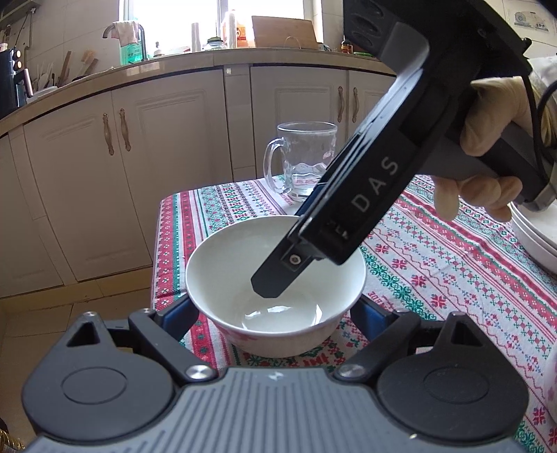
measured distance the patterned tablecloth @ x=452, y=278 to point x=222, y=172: 81 cm.
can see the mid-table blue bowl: No.
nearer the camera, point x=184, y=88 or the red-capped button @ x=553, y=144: Not in the image.
